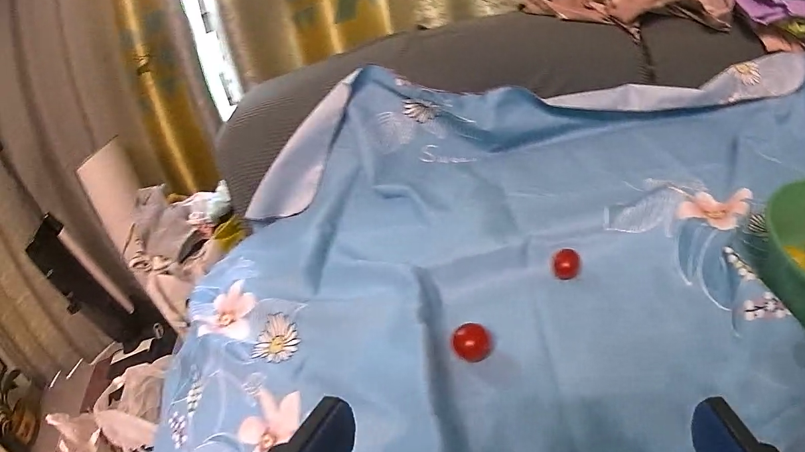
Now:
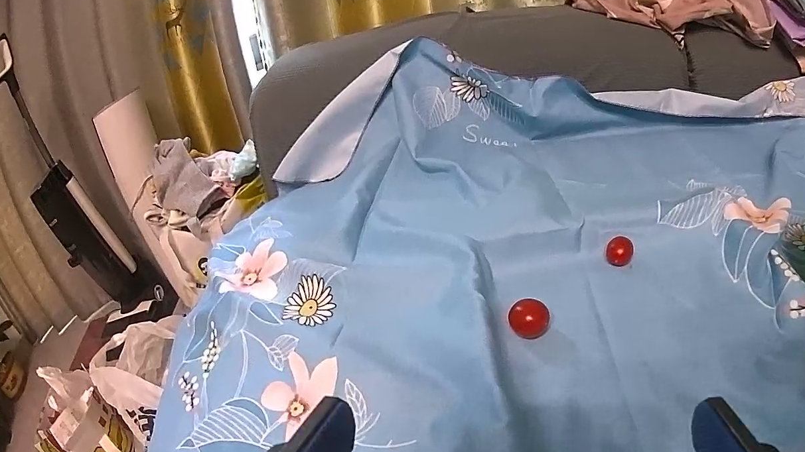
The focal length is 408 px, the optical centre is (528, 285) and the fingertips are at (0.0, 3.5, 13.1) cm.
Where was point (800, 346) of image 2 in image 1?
[756, 350]
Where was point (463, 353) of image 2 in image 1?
[407, 383]
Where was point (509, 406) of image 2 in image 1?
[446, 433]
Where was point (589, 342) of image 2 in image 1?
[533, 361]
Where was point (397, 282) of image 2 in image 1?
[352, 315]
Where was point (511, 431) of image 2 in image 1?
out of view
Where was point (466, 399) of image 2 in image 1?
[410, 426]
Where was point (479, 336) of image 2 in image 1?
[420, 366]
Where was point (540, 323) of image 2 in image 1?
[481, 347]
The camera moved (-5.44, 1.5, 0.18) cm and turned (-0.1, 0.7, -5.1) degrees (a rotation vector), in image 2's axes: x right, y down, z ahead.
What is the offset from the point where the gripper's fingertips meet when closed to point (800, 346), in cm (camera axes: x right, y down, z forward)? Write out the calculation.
In image 1: (756, 350)
Lens distortion: too large to triangulate
Estimated depth ≈ 28.0 cm
Right of the camera ≈ 22.4 cm
Down from the camera ≈ 5.1 cm
Offset = (right, down, depth) - fingertips = (22.4, 5.1, 28.0) - (0.0, 3.5, 13.1) = (22.4, 1.6, 14.9) cm
Between the fingers? no
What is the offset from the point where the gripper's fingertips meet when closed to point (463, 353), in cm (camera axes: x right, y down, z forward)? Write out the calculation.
In image 1: (407, 383)
Lens distortion: too large to triangulate
Estimated depth ≈ 29.0 cm
Right of the camera = (x - centre x) · depth / focal length = (463 - 528) · 29.0 / 408 = -4.6 cm
Down from the camera = (y - centre y) · depth / focal length = (353 - 285) · 29.0 / 408 = 4.8 cm
Offset = (right, down, depth) - fingertips = (-4.6, 4.8, 29.0) - (0.0, 3.5, 13.1) = (-4.6, 1.3, 15.9) cm
Between the fingers? no
